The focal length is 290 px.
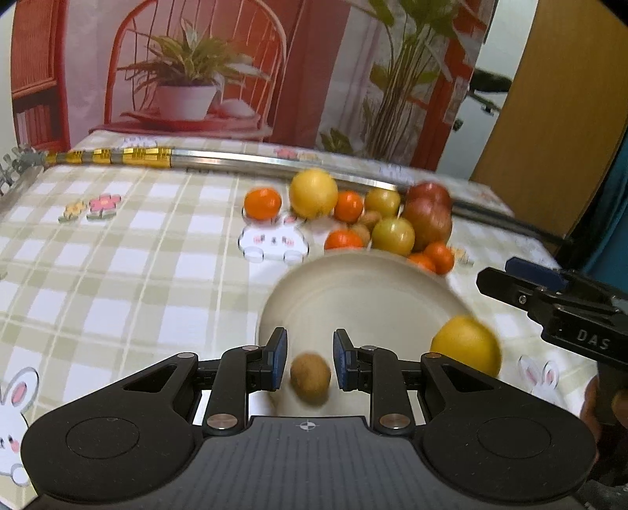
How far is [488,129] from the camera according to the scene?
86.0 centimetres

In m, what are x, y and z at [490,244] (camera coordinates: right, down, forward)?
(0.281, -0.034, 0.404)

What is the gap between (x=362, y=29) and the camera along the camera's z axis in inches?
19.53

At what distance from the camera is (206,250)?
26.4 cm

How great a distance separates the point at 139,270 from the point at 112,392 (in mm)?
194

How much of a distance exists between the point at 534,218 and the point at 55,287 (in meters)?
0.866

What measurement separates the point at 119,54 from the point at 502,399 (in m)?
0.755

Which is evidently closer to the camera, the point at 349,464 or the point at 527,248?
the point at 349,464

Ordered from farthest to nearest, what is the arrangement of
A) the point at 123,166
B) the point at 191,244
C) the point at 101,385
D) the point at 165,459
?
the point at 123,166 → the point at 191,244 → the point at 101,385 → the point at 165,459

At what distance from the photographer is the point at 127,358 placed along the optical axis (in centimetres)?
17.1

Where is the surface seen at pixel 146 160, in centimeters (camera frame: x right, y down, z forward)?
(-22.1, -14.2, 34.0)

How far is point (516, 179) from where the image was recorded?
0.572 meters

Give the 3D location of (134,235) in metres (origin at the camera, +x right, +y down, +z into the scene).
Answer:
(-0.173, -0.030, 0.256)

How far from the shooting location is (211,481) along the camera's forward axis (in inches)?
1.62

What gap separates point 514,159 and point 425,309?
572 millimetres

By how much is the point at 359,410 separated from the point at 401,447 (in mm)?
138

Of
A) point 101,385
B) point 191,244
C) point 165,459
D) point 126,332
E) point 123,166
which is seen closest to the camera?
point 165,459

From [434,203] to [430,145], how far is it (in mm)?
534

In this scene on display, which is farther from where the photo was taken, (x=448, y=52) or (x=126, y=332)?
(x=448, y=52)

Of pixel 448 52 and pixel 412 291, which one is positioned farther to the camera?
pixel 448 52

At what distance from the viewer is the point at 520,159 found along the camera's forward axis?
546 millimetres

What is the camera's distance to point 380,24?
0.490m

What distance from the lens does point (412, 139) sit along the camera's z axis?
0.721m
